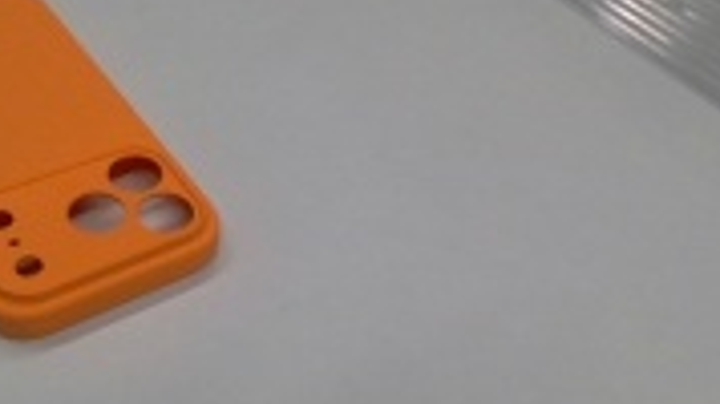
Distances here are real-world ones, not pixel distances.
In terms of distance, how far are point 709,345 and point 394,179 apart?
0.382ft

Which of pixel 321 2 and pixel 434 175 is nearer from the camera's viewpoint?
pixel 434 175

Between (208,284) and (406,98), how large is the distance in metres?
0.124

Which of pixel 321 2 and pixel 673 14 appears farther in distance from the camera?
pixel 673 14

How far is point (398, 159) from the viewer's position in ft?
1.053

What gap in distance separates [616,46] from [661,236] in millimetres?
118

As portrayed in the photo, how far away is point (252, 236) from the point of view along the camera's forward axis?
281mm

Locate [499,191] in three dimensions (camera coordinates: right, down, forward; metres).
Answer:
(0.050, -0.004, 0.318)

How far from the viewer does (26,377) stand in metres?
0.229

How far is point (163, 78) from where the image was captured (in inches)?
12.93

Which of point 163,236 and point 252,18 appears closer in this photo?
point 163,236

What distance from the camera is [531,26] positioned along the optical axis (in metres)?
0.402

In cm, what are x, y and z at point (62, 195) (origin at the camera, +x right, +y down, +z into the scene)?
(-8.9, -0.2, 26.0)

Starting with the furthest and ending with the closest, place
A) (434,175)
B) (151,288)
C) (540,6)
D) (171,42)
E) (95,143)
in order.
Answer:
(540,6)
(171,42)
(434,175)
(95,143)
(151,288)

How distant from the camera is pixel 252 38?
1.171 ft

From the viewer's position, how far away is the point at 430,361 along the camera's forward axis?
0.849ft

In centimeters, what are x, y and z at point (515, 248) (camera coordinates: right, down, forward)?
(5.2, 1.6, 29.9)

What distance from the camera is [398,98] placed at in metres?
0.346

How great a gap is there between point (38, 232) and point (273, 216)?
2.96 inches

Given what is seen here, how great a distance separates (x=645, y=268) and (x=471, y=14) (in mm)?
152

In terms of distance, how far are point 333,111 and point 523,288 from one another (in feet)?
0.328

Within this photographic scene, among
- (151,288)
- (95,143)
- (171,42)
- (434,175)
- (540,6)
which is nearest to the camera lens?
(151,288)

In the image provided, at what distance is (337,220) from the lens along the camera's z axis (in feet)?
0.961
